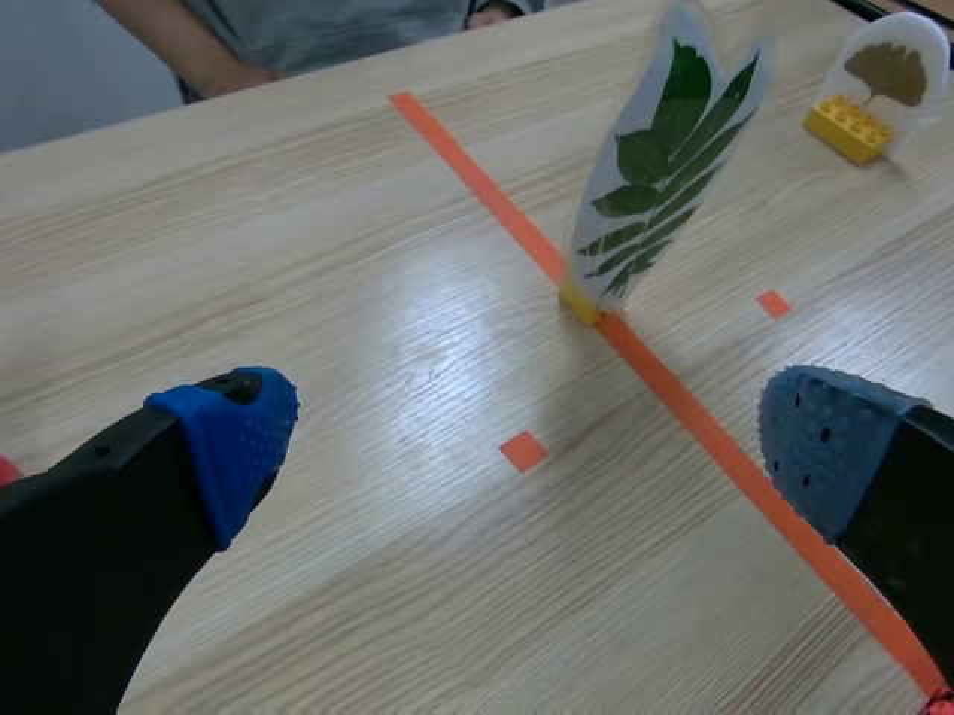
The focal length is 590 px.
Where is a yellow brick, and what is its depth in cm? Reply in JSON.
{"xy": [848, 127], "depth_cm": 48.0}
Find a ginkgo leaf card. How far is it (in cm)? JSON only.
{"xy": [898, 55], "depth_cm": 44.7}
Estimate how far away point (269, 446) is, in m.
0.100
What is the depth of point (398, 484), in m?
0.310
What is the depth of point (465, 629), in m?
0.276
